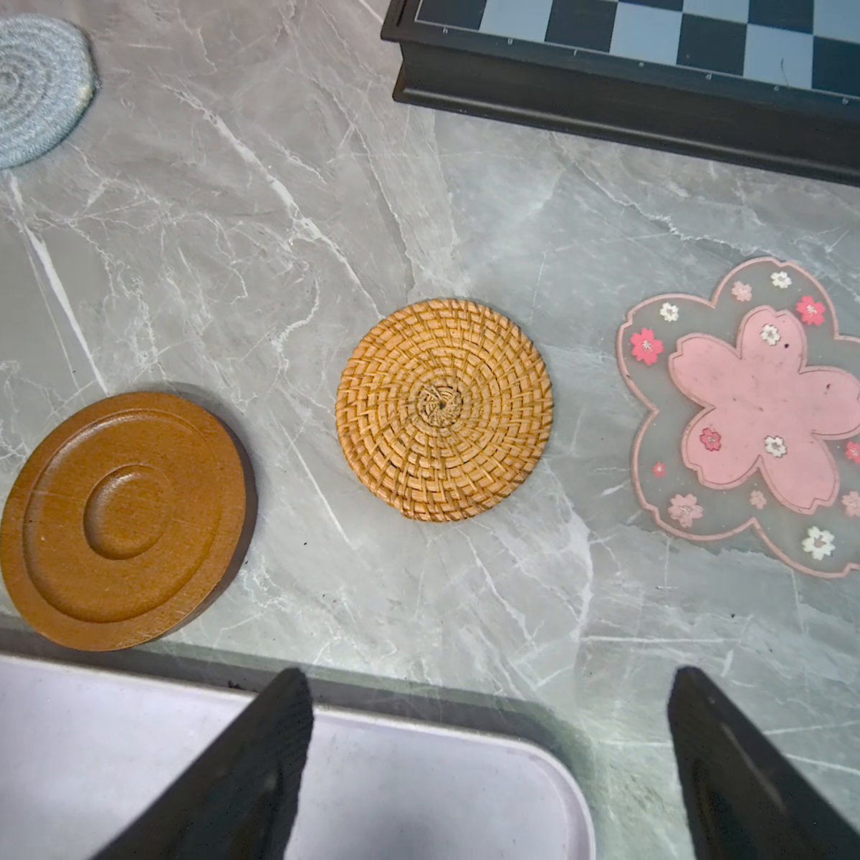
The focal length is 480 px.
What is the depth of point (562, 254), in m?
0.269
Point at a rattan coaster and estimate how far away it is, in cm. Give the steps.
Location: (445, 389)
Opposite edges: (367, 485), (521, 331)
Size in pixels = sqrt((521 - 367)^2 + (485 - 331)^2) = 218 px
Physical size: about 10.6 cm
Depth = focal length * physical size / size in pixels = 480 * 10.6 / 218 = 23.3 cm
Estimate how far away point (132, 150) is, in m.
0.285
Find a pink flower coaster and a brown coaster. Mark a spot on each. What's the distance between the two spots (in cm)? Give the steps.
Pink flower coaster: at (785, 407), depth: about 24.6 cm
Brown coaster: at (130, 512), depth: about 23.0 cm
Gap across the image: about 32.5 cm
Depth gap = 24.6 - 23.0 = 1.6 cm
Straight-line distance = sqrt(gap across the image^2 + depth gap^2) = sqrt(32.5^2 + 1.6^2) = 32.5 cm
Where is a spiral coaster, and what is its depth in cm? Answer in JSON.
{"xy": [1, 97], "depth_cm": 28.6}
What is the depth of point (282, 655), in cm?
21.7
